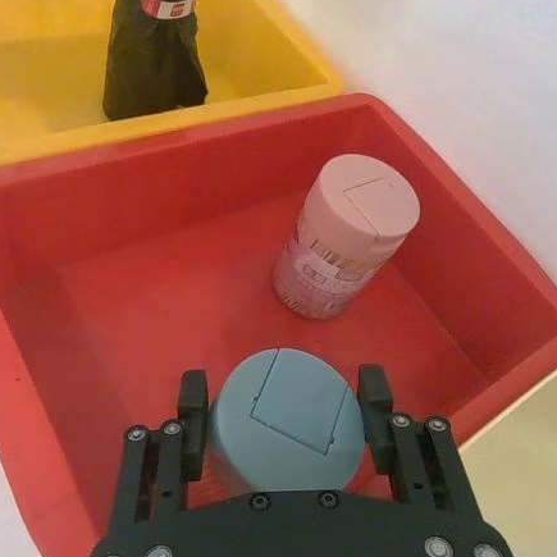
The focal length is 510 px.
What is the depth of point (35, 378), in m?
0.225
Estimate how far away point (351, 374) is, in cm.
26.6
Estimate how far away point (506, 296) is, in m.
0.259
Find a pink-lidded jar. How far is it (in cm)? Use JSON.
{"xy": [361, 208], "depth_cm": 22.0}
